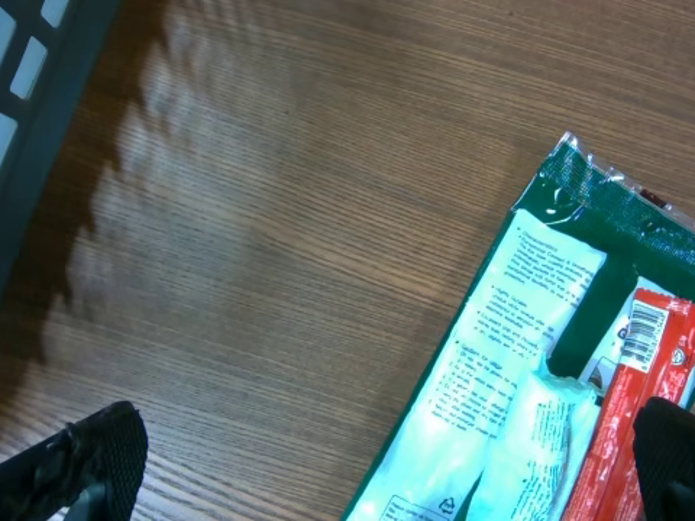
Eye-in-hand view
### Holding the gripper still, which way must the green pack @ (594, 239) be shifted, right or left as the camera sees it, to end up at the gripper? Answer in JSON.
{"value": "left"}

### Going from the top of the image toward the bottom, which do you get to later: the green pack @ (594, 239) or the red packet @ (671, 320)? Answer in JSON.
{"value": "the red packet"}

### To move the green pack @ (594, 239) toward the frame edge it is already nearest, should the wrist yaw right or left? Answer in JSON.
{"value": "left"}

